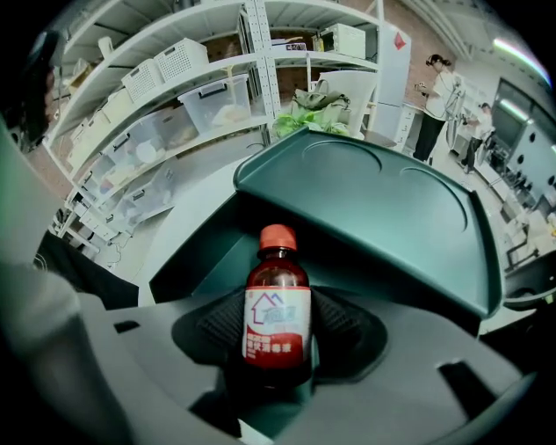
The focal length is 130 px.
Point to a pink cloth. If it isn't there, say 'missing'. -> missing
